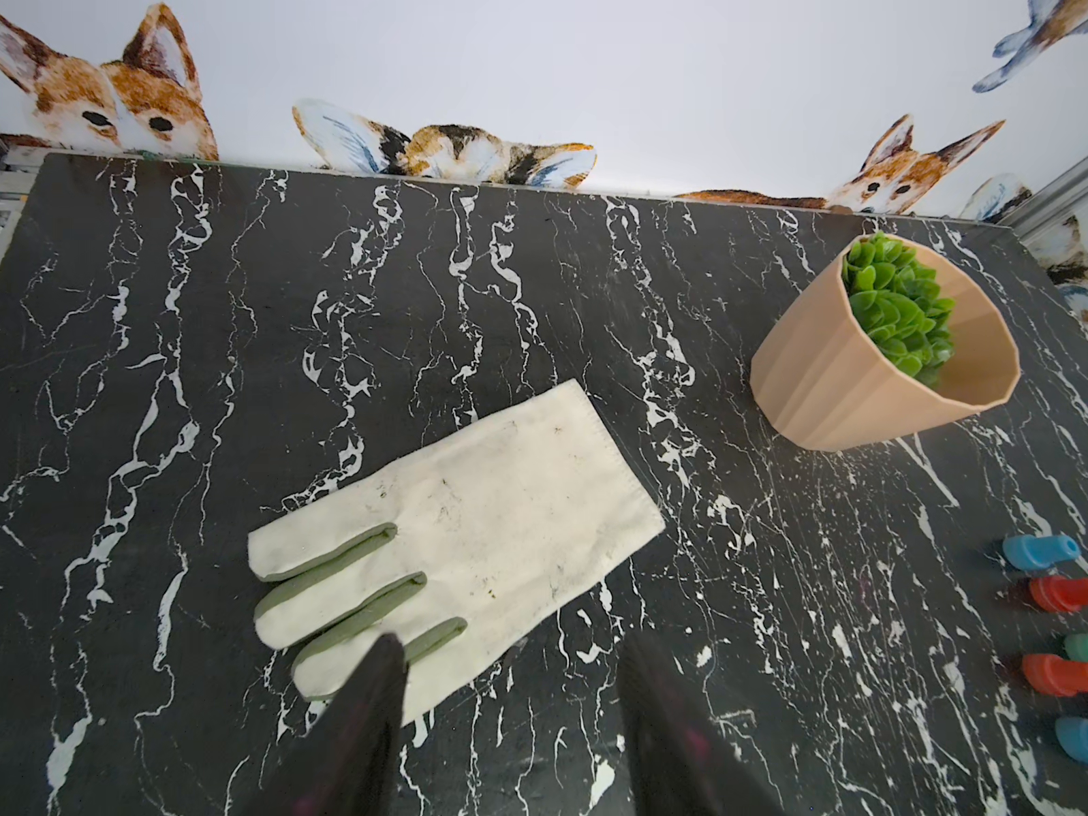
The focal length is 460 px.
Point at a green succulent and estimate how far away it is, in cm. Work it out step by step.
Location: (901, 310)
Edge pixels: (853, 246), (948, 359)
Apparent size = √((948 - 853)² + (359 - 246)²) = 148 px
Actual size ≈ 9.9 cm
Depth = focal length · actual size / apparent size = 460 · 9.9 / 148 = 30.8 cm
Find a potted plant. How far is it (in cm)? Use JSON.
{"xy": [888, 353], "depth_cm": 30.6}
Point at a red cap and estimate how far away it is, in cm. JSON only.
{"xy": [1060, 676], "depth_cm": 33.5}
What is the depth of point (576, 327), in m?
0.406
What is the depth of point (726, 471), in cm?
37.4
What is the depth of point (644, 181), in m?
0.522
